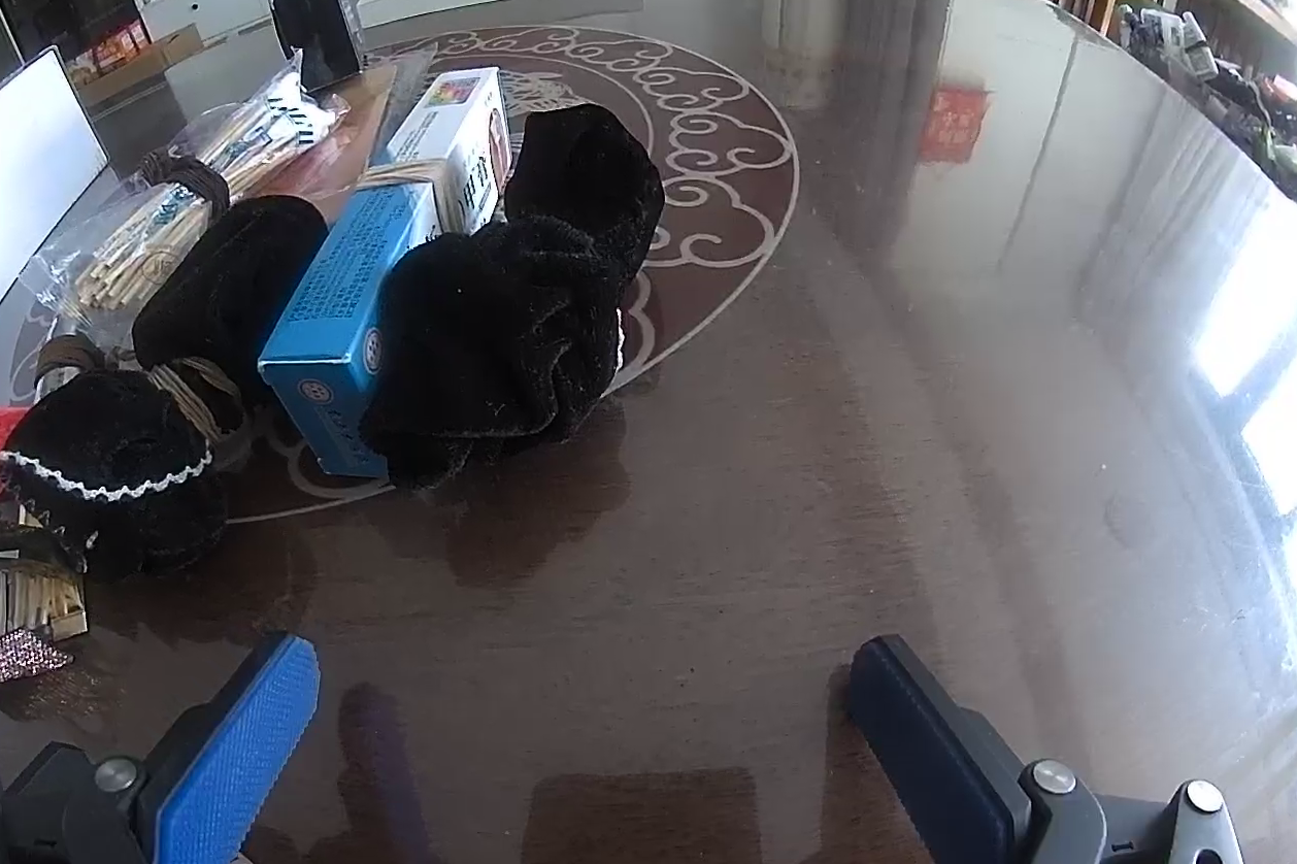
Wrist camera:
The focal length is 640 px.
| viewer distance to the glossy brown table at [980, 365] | 5.9 inches |
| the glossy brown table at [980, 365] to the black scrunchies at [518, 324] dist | 5.1 inches |
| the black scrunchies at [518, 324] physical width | 1.8 inches |
